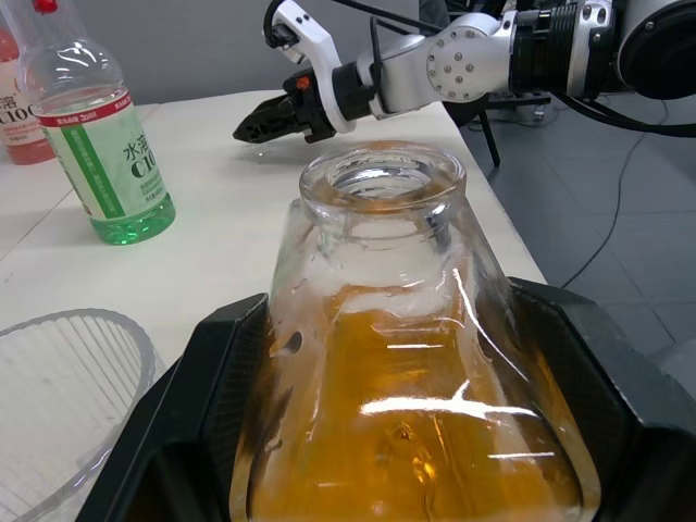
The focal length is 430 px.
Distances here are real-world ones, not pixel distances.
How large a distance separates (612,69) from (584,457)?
313 mm

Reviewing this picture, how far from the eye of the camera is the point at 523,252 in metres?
0.271

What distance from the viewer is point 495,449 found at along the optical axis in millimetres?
66

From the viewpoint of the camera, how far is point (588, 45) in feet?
0.940

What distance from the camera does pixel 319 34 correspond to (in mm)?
351

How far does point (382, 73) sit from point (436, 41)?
0.050 meters

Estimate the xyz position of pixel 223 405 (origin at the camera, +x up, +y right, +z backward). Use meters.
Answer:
(-0.022, -0.019, -0.066)

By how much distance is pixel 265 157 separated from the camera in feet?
1.428

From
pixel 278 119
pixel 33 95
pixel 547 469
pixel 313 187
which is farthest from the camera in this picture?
pixel 278 119

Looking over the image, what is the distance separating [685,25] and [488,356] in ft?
0.959

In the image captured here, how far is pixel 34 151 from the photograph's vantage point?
1.580 ft

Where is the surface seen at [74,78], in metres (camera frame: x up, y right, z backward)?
(0.117, -0.175, -0.273)

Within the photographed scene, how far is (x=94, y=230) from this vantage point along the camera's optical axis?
33.9 centimetres

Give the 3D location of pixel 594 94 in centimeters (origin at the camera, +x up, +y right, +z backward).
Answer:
(12.0, 17.9, -30.5)

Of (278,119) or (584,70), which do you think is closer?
(584,70)

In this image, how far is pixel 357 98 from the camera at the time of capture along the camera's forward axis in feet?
1.192

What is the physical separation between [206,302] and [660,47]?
32.7 centimetres

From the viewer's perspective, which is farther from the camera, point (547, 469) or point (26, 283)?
point (26, 283)

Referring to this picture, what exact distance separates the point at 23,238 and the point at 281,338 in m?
0.378

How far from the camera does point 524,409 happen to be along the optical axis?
7.0cm

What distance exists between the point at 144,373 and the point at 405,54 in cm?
31.7

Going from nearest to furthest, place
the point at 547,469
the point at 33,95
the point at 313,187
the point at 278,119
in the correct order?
the point at 547,469, the point at 313,187, the point at 33,95, the point at 278,119

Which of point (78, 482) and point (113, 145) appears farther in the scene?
point (113, 145)
